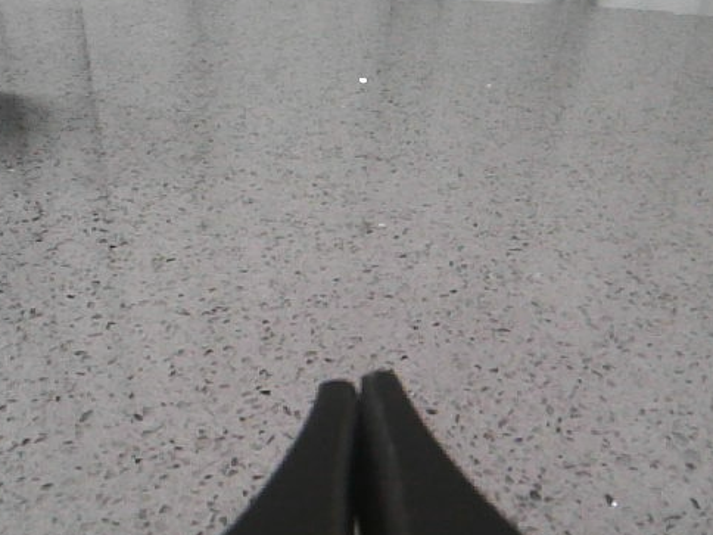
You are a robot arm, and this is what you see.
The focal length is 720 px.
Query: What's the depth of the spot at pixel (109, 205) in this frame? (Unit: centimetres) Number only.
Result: 28.4
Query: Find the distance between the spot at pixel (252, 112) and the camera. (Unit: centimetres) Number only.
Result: 36.8
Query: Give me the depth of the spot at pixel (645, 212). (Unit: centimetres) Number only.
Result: 29.6
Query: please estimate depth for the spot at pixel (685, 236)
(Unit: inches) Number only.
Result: 11.1
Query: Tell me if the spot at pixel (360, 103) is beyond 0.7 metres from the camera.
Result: No.
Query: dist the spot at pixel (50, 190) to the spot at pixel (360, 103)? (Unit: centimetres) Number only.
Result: 16.6
